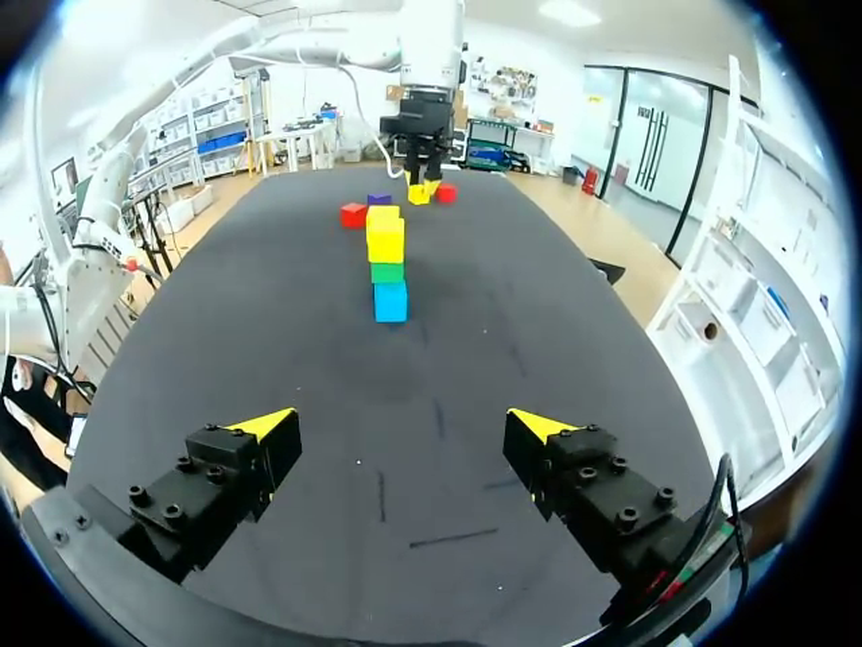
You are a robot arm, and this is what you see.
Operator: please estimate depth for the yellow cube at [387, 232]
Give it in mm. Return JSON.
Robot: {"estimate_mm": 229}
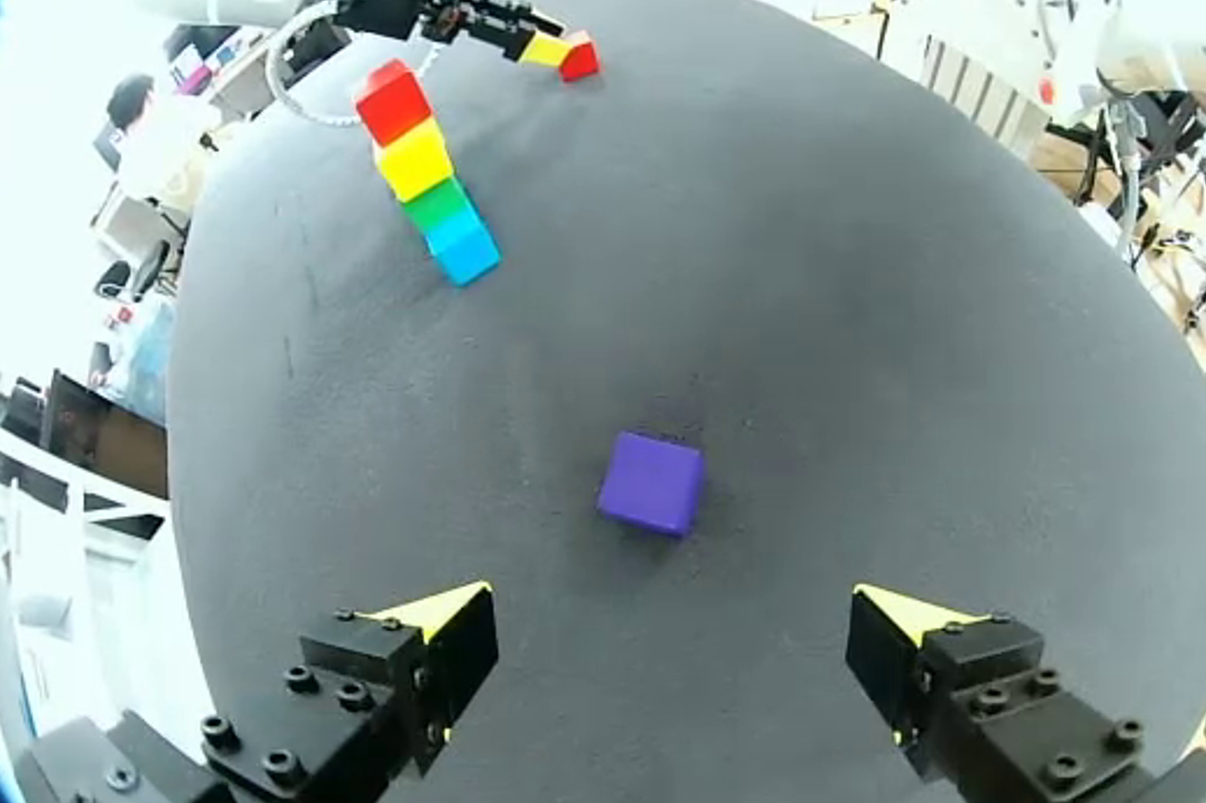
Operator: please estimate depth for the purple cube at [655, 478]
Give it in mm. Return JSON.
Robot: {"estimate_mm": 173}
